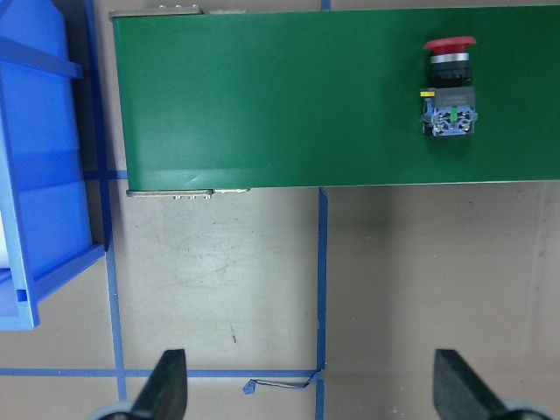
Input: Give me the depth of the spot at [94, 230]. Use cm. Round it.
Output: It's 45 cm away.
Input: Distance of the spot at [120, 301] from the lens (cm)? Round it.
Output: Looks like 47 cm.
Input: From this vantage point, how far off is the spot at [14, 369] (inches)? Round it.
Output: Roughly 19 in.
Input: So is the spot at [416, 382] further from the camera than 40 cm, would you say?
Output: Yep
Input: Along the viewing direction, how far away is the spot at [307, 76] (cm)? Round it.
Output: Around 35 cm.
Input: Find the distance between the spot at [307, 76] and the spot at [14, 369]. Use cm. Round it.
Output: Around 48 cm, point to point.
